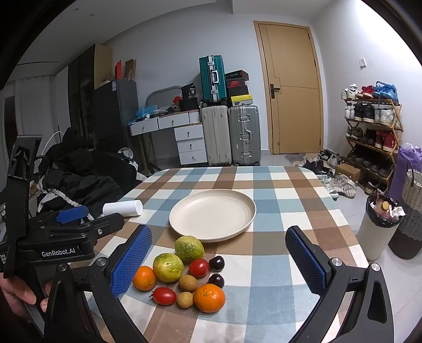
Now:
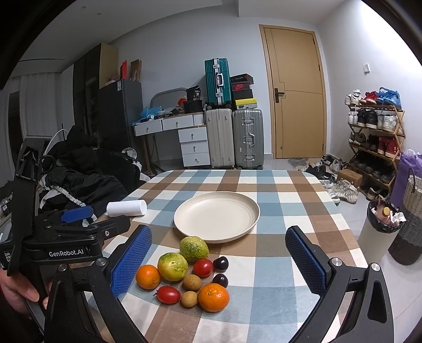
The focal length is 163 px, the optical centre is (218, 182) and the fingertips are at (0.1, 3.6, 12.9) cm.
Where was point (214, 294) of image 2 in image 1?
[210, 295]
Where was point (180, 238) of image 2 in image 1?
[175, 238]
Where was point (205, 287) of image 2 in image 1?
[200, 288]
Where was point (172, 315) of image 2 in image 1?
[168, 316]
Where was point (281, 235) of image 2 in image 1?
[278, 232]
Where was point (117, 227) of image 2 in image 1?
[110, 225]
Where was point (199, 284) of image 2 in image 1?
[194, 284]
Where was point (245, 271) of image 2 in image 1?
[241, 270]
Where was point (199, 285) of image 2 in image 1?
[195, 285]
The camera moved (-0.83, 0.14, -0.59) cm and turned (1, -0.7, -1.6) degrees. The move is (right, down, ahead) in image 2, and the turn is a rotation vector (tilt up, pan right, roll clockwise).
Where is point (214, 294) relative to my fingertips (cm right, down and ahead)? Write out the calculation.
Same point in image 1: (210, 295)
Lens distortion: too large to triangulate
Estimated depth ≈ 17.9 cm
Right of the camera ≈ -0.5 cm
Down from the camera ≈ 15.0 cm
Offset = (right, down, depth) − fingertips = (-0.5, 15.0, 17.9) − (0.1, 3.6, 12.9) = (-0.6, 11.4, 5.0) cm
Between the fingers? no
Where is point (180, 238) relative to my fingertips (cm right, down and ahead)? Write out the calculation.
Same point in image 1: (175, 238)
Lens distortion: small
Without the rotation = (175, 238) rotated by (-1, 0.7, 1.6) degrees = (175, 240)
Disparity in x = 175 − 180 = -5 px, too small to triangulate
Estimated depth ≈ 34.6 cm
Right of the camera ≈ -8.7 cm
Down from the camera ≈ 12.7 cm
Offset = (right, down, depth) − fingertips = (-8.7, 12.7, 34.6) − (0.1, 3.6, 12.9) = (-8.8, 9.1, 21.7) cm
Between the fingers? no
